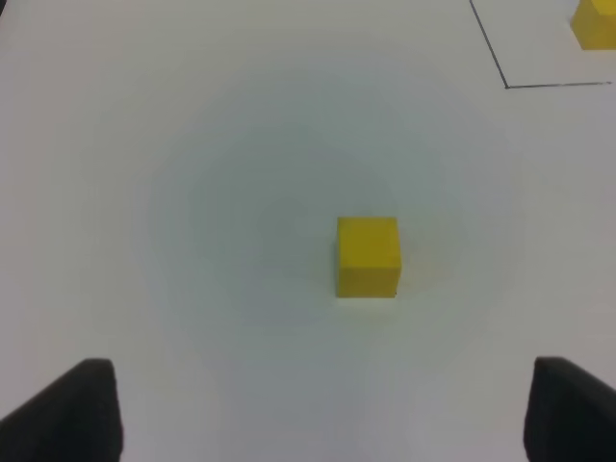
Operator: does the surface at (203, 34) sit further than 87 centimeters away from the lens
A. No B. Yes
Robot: A. No
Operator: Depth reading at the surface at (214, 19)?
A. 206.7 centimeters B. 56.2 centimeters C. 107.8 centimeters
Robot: B. 56.2 centimeters
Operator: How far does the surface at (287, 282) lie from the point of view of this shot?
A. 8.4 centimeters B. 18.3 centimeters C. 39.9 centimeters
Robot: C. 39.9 centimeters
